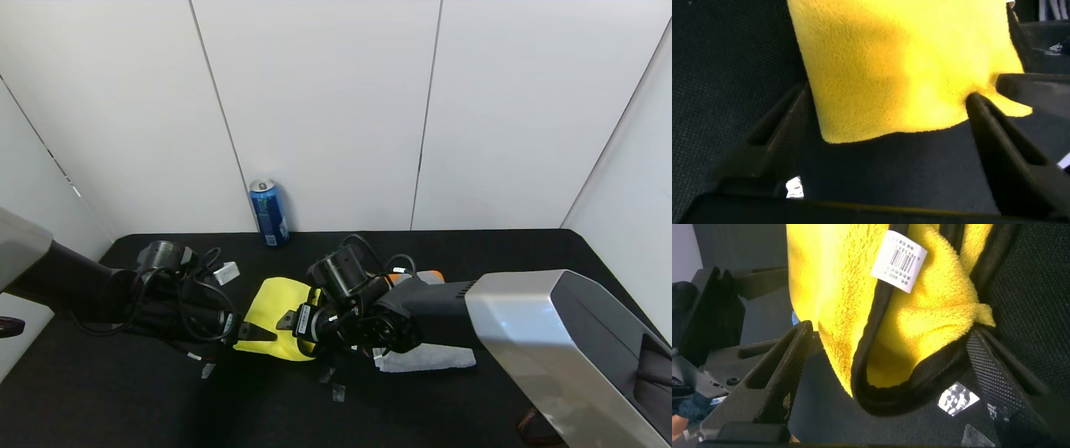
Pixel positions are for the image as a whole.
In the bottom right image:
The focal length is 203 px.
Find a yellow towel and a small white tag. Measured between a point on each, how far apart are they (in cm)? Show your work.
Yellow towel: pixel (846, 317), depth ~ 11.0 cm
Small white tag: pixel (899, 262), depth ~ 9.6 cm
Gap across the image ~ 3.6 cm
Depth gap = 11.0 - 9.6 = 1.4 cm
Straight-line distance = sqrt(gap across the image**2 + depth gap**2) = sqrt(3.6**2 + 1.4**2) = 3.9 cm
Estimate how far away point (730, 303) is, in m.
0.18
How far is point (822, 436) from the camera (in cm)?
28.1
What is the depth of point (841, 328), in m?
0.11
